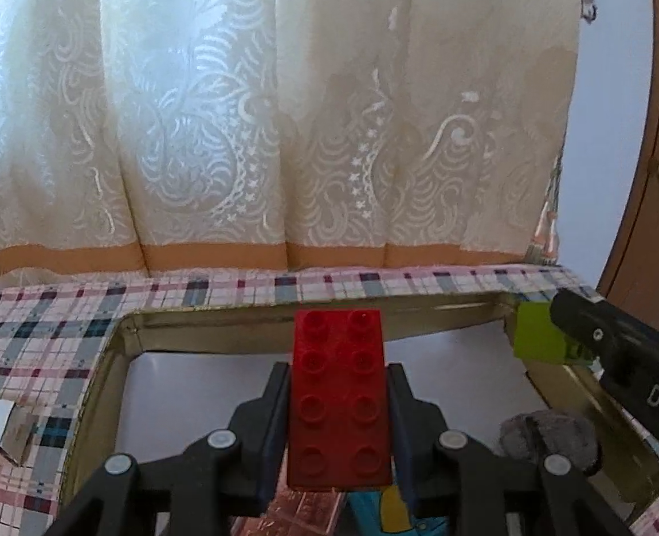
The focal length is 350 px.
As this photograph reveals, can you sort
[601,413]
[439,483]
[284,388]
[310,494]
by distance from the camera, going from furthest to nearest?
[601,413]
[310,494]
[284,388]
[439,483]

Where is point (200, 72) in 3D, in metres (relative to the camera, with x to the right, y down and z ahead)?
(-0.102, -0.155, 0.233)

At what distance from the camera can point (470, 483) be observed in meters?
0.059

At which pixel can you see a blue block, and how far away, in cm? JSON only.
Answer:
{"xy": [394, 530], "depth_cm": 11.0}

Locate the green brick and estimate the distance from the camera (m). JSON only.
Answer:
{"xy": [539, 335], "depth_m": 0.154}

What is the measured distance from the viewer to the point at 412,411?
3.52 inches

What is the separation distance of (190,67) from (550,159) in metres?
0.380

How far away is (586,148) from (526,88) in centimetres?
23.0

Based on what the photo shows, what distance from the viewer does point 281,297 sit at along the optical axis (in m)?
0.315

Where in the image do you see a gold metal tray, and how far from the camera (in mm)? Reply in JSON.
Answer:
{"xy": [101, 392], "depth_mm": 151}

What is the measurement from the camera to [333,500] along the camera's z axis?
133 mm

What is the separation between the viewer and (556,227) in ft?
1.468

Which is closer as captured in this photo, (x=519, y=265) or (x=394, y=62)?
(x=394, y=62)

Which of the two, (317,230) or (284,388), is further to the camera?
(317,230)

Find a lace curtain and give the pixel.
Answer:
[233,94]

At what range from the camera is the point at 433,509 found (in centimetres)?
6.2

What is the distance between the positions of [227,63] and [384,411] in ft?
0.858

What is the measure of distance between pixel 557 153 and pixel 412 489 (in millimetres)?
408

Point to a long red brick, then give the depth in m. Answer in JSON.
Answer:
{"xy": [340, 399], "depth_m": 0.102}

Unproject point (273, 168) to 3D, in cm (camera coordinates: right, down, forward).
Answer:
(-4.9, -8.7, 29.5)

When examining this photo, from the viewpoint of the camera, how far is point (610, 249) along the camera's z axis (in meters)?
0.539

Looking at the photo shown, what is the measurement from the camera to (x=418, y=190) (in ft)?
1.096
